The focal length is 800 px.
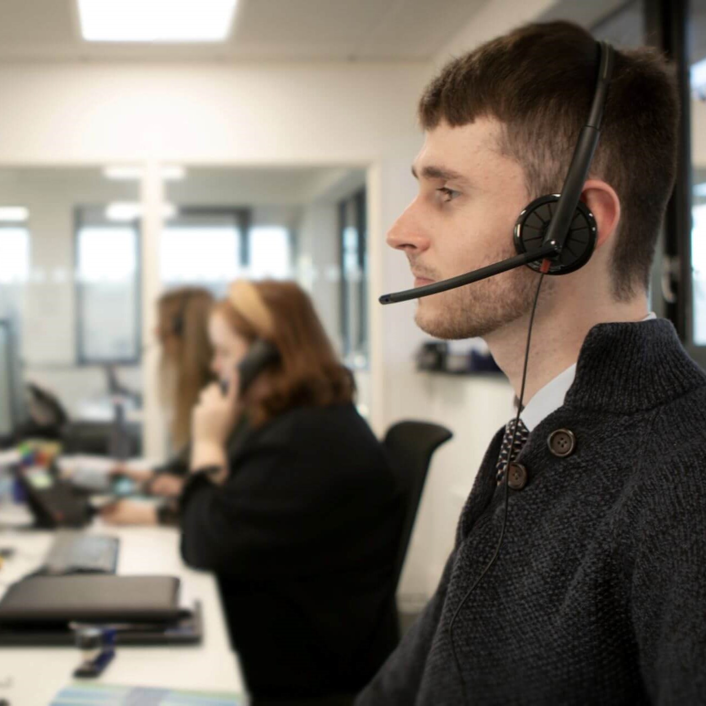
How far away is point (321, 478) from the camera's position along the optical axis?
54.4 inches

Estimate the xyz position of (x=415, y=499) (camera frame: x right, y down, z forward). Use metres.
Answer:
(0.10, 0.24, 1.33)

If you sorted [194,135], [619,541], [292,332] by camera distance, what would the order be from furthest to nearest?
[194,135] → [292,332] → [619,541]

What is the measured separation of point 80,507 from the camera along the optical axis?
1.72m

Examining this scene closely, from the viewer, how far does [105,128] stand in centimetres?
169

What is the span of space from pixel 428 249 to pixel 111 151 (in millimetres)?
1782

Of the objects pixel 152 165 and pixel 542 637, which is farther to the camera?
pixel 152 165

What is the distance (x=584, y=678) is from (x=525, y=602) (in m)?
0.06

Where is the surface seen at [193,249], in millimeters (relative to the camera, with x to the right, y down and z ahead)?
(-590, -382, 2975)

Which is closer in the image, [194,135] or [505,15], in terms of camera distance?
[505,15]

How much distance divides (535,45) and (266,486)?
914 millimetres

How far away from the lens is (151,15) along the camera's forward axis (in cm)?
98

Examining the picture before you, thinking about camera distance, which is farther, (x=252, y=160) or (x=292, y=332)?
(x=252, y=160)

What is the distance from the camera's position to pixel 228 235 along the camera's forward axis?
115 inches

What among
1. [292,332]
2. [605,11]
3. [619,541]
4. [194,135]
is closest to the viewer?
[619,541]

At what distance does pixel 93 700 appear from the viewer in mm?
784

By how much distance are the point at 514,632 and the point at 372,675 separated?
0.80 m

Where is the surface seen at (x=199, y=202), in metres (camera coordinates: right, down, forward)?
(-0.56, -0.55, 2.94)

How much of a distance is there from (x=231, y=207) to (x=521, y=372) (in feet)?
7.71

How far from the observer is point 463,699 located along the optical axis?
2.03ft

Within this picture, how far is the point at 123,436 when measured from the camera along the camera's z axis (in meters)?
2.26

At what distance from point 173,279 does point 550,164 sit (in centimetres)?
240

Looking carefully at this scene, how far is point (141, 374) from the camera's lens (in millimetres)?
2889
